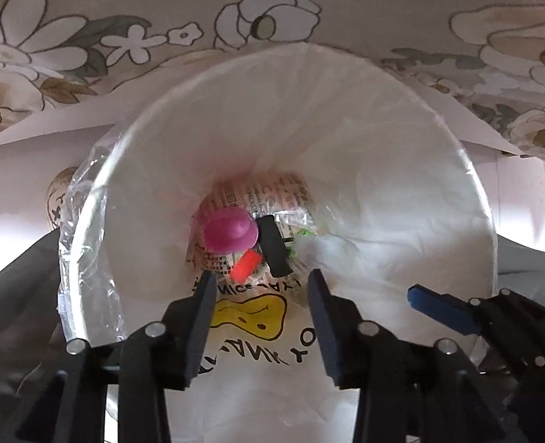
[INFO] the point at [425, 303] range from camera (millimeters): 142
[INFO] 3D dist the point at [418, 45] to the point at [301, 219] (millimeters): 311
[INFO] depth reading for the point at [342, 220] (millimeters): 316
